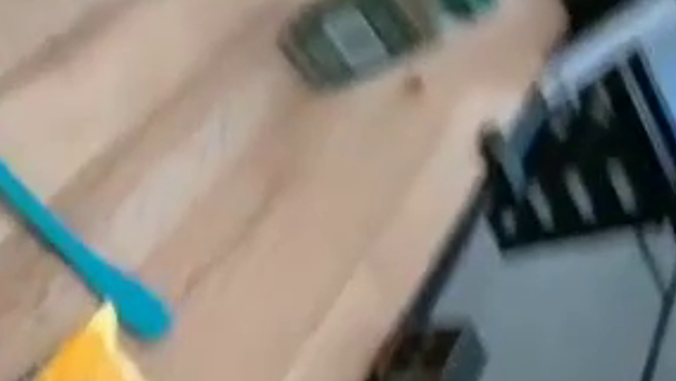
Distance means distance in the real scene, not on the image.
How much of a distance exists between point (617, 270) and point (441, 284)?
2.530 m

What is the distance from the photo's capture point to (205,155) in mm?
366

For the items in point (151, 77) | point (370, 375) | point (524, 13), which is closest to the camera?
point (151, 77)

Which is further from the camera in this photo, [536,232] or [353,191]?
[536,232]

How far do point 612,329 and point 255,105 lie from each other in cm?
256.0

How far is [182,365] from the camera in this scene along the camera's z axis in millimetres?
327

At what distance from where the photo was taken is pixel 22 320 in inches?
11.00

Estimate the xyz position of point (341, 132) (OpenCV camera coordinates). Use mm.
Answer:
(1, -32, 447)

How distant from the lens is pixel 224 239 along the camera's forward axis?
1.191ft

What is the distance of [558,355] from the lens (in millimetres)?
2389

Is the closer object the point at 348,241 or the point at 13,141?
the point at 13,141

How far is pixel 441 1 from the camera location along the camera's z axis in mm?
369

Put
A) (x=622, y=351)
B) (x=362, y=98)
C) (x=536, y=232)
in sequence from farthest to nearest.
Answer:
(x=622, y=351), (x=536, y=232), (x=362, y=98)

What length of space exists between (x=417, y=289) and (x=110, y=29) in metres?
0.231

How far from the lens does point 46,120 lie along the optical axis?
0.308 meters

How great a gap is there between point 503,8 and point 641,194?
270 millimetres

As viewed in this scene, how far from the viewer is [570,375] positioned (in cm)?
242.6

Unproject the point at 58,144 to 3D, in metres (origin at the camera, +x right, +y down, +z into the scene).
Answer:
(-0.113, -0.019, 0.309)

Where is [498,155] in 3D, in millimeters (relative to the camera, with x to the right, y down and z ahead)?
(112, -23, 563)

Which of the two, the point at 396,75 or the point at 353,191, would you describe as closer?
the point at 353,191

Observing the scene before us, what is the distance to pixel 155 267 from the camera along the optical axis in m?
0.330

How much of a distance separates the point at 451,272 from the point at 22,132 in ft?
0.943
